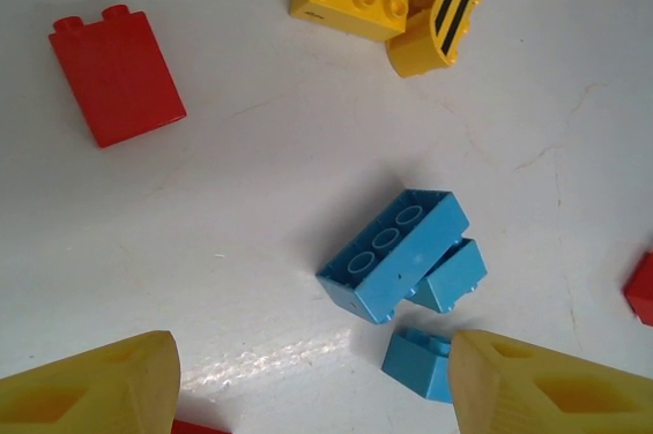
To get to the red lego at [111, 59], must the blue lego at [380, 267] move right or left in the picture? left
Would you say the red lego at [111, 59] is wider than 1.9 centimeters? yes
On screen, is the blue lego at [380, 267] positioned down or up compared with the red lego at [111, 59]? down
